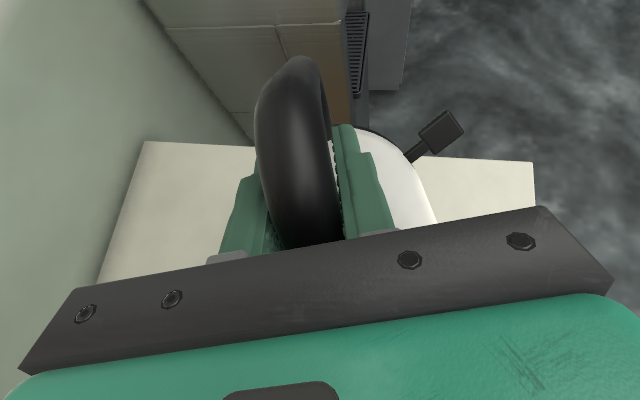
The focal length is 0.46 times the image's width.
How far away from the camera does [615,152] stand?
120.1 cm

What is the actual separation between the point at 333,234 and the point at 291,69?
66 millimetres

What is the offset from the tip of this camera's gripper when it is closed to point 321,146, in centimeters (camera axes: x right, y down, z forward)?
(0.6, 0.8, -5.7)

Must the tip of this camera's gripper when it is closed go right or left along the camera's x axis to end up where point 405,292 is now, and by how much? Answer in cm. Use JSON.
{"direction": "right", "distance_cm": 2.0}

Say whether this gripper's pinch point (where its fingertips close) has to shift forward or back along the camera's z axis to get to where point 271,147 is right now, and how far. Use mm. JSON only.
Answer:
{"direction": "back", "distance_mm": 60}

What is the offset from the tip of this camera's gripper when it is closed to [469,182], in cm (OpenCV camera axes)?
(20.6, 0.1, 25.9)

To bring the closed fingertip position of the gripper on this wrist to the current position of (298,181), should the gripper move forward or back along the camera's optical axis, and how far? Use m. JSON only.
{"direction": "back", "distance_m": 0.062}

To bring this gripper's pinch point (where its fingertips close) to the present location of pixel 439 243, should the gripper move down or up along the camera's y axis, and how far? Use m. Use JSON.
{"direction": "down", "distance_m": 0.033}

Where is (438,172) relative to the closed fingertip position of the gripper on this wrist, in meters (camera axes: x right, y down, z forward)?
(0.169, -0.013, 0.270)

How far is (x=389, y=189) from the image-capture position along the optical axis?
17.8cm

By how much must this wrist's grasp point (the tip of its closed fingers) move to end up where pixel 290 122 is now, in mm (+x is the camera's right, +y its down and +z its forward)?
(-4, 1, -60)

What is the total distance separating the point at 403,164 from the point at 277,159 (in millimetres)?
160

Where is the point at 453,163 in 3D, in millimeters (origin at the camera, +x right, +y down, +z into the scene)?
(184, -50, 422)

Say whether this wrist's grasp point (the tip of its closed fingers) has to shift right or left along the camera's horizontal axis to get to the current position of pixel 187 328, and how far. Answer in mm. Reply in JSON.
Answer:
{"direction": "left", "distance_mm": 20}

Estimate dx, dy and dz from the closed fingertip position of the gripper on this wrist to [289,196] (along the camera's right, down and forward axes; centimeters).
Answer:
(-0.4, 2.3, -6.1)

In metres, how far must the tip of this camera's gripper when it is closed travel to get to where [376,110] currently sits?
1.369

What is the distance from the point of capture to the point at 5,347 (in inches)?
13.87

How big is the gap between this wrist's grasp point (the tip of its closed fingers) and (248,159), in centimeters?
34.6

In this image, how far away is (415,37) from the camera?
1523 millimetres

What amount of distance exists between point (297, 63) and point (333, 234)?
0.085 m
